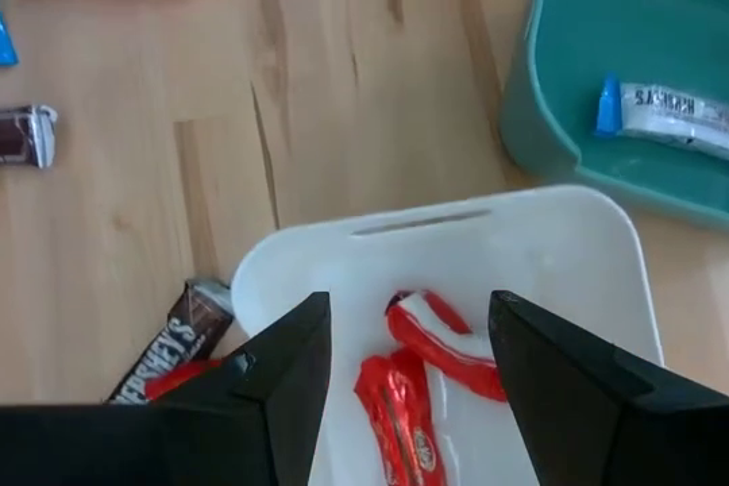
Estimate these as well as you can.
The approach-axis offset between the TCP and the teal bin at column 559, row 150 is 68 millimetres.
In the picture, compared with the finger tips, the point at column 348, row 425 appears lower.
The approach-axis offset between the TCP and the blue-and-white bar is 127 millimetres.
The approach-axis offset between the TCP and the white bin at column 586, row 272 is 64 millimetres.
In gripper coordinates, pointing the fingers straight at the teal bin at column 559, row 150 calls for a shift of 56 millimetres right and 30 millimetres up.
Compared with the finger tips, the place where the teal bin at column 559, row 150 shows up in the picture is higher.
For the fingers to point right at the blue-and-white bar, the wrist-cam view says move up.
